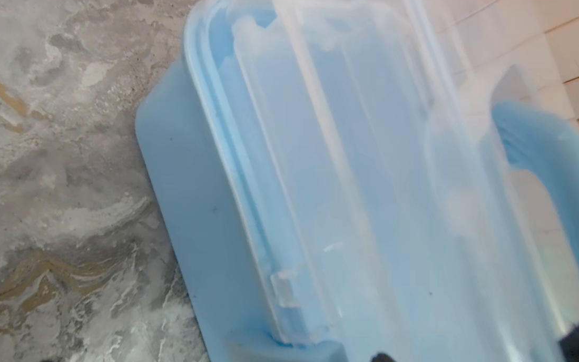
closer to camera: the point at (102, 140) or the point at (267, 315)?
Answer: the point at (267, 315)
What distance separates the point at (102, 140) from the point at (272, 127)? No need to be exact. Don't use digits.
Answer: four inches
Which sits further from the lens, the point at (110, 178) or the point at (213, 117)?
Answer: the point at (110, 178)
Tell me the distance from the viewpoint to the point at (221, 314). No need to be exact. Don't use digits.
Answer: six inches
How far into the scene is the point at (272, 127), counting from the camera? No need to be exact. Don't use digits.
Answer: four inches
Tell me the distance from the viewpoint to the point at (174, 151). No need to be exact. Don't use digits.
Answer: five inches
how far between the point at (267, 315) and the point at (110, 178)
No need to be exact. Don't use digits.
Answer: four inches
